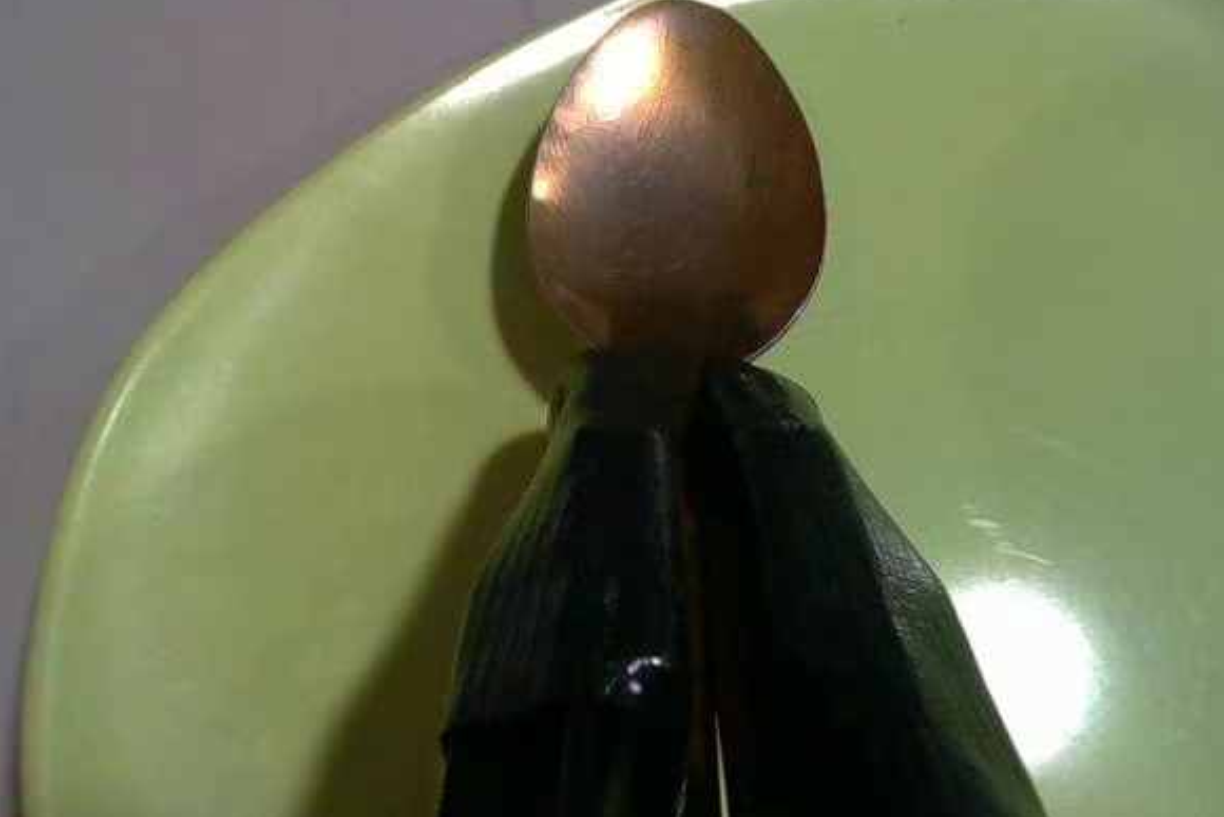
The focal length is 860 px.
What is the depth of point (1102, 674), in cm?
10.6
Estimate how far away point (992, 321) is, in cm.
12.8
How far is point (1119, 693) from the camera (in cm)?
10.5
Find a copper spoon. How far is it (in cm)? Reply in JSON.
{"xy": [674, 180], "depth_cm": 11.4}
